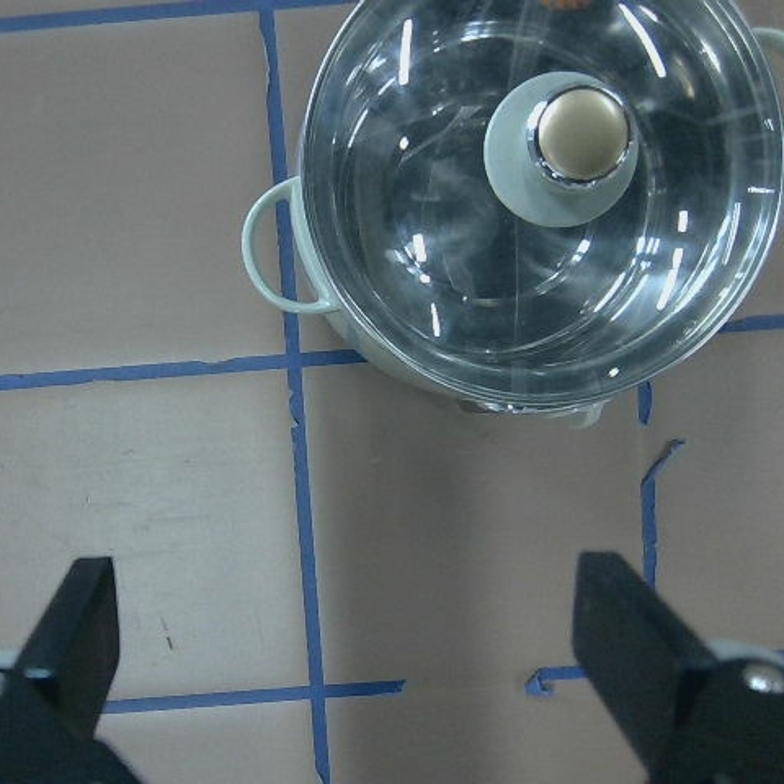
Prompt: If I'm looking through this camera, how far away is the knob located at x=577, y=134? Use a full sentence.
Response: Measured from the camera, the knob located at x=577, y=134 is 12 in away.

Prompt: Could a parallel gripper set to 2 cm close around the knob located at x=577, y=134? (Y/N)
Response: N.

